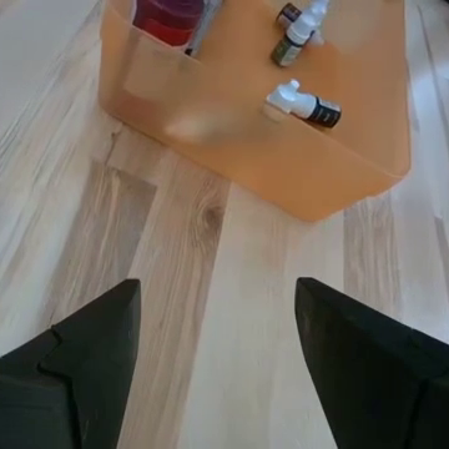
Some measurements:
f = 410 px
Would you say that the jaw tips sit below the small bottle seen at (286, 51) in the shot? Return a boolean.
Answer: True.
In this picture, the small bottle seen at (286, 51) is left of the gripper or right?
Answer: Right for the small bottle seen at (286, 51).
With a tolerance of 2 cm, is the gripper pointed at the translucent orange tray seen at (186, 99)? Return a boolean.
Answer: false
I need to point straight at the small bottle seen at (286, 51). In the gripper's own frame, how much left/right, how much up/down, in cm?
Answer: You'd move 7.4 cm right and 8.0 cm up.
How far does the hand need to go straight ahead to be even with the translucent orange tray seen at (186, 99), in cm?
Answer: About 12.9 cm.
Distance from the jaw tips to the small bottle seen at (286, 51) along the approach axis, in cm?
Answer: 27.3 cm along the approach axis.
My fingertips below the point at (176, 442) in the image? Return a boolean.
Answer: False.
